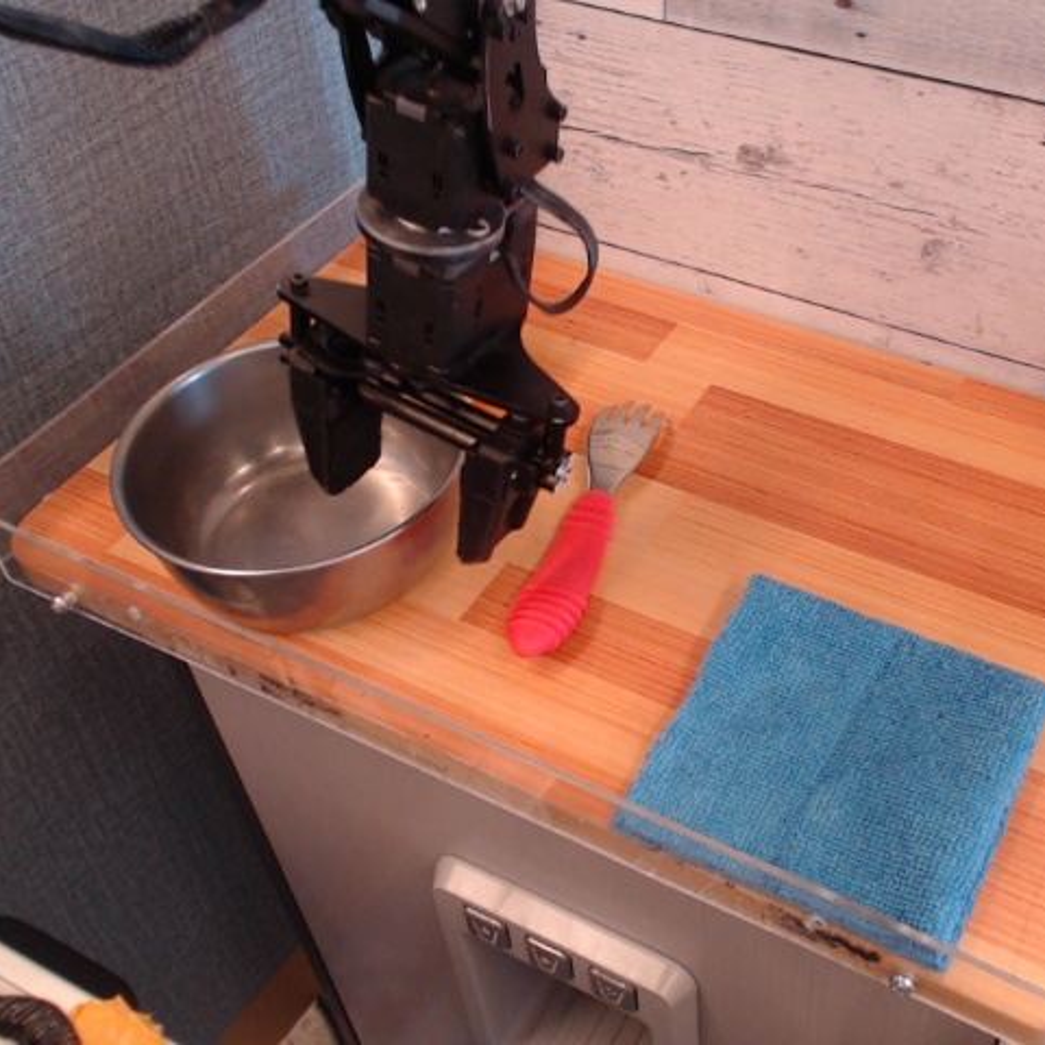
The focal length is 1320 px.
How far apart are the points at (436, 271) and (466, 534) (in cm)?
8.8
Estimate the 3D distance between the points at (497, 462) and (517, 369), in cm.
2.9
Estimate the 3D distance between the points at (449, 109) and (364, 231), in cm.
4.2
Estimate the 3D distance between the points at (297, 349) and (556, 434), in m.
0.09
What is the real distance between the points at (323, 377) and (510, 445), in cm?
6.4
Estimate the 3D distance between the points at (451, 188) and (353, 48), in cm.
4.1
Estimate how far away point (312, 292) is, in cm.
39.8
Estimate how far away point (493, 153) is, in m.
0.33
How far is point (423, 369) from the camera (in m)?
0.38
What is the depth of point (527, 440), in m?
0.39
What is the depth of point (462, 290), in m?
0.37
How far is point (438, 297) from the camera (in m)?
0.36
